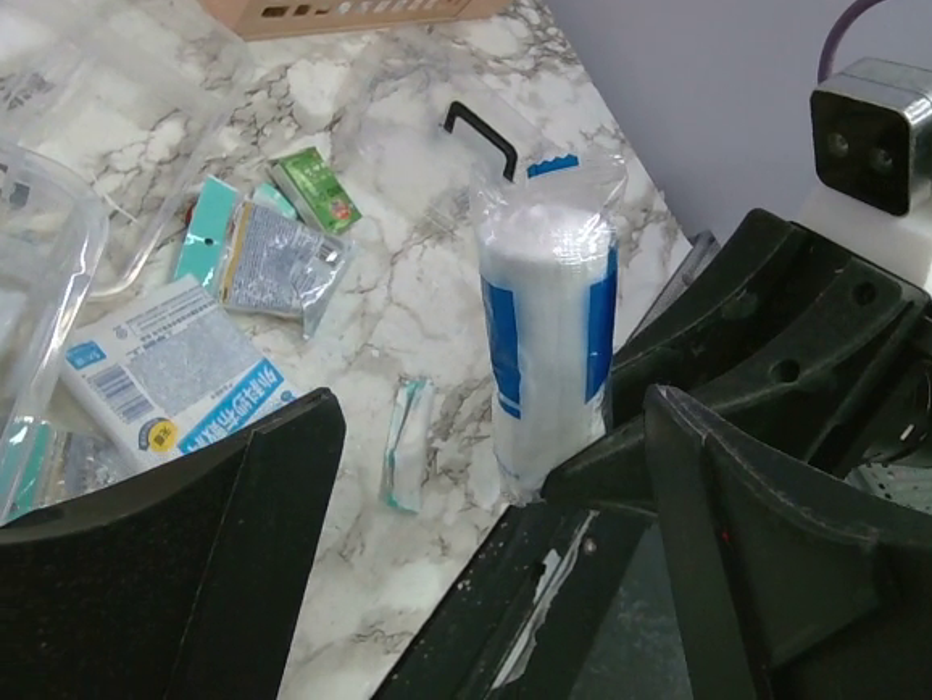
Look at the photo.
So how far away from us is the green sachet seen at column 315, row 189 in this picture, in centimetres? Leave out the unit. 41.2
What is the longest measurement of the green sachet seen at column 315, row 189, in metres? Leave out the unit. 0.060
